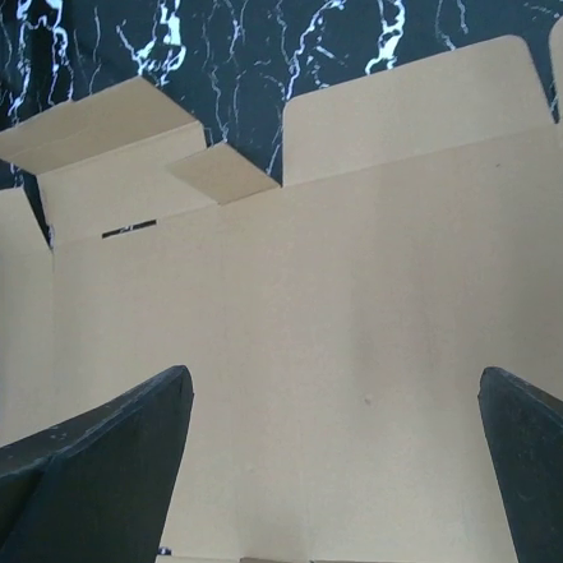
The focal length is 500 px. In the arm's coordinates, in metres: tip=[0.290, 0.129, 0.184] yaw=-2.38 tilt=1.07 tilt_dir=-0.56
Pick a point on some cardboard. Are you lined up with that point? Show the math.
Cardboard: at (450, 232)
Where the gripper would land, going straight down: (450, 379)
Offset right in the image ≈ 0.004 m
Offset up in the image ≈ 0.091 m
Image right, in the arm's axes = (cos(yaw), sin(yaw)) = (cos(-2.38), sin(-2.38)) = (-0.724, -0.690)
Image up, in the arm's axes = (-sin(yaw), cos(yaw)) = (0.690, -0.724)
Move = offset right × image right + offset up × image up = 0.004 × (-0.724, -0.690) + 0.091 × (0.690, -0.724) = (0.060, -0.069) m
Target = tip + move = (0.290, 0.129) + (0.060, -0.069) = (0.350, 0.060) m
Distance to move = √(0.060² + (-0.069)²) = 0.091 m
Lined up (within 0.02 m)? 0.091 ≥ 0.02, so no
